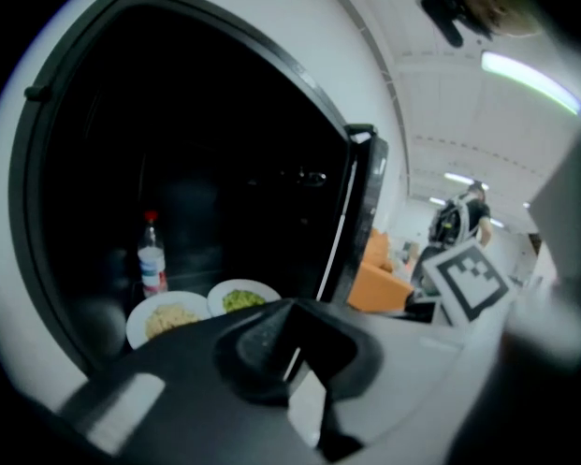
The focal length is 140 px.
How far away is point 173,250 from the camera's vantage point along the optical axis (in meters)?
0.315

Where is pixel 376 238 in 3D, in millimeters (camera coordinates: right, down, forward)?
(898, 61, 1337)

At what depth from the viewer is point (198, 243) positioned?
1.204ft

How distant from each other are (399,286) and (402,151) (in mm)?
2971

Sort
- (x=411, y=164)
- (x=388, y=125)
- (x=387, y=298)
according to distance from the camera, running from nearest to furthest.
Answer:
(x=387, y=298), (x=388, y=125), (x=411, y=164)

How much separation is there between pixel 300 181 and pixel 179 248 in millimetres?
359

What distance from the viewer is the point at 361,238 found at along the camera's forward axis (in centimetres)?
23.5

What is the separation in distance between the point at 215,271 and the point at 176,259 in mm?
132

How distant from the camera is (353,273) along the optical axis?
25.1 centimetres

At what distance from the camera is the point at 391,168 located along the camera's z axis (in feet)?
5.919

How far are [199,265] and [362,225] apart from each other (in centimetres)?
44.2

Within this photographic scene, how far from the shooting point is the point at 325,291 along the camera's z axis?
0.271 metres

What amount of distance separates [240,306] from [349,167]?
1.092ft

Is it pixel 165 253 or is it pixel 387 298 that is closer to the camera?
pixel 165 253

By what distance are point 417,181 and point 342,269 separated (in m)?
4.837

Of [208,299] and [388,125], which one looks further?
[388,125]

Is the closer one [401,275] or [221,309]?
[221,309]

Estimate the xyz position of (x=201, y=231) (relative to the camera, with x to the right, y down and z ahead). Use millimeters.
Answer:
(-254, -2, 364)

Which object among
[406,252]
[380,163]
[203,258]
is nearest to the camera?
[380,163]

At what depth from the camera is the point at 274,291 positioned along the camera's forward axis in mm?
325

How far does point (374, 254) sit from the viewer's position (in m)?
1.227

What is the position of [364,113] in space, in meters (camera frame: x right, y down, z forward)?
(0.576, -0.928, 0.825)

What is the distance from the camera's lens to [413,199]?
347.1 cm
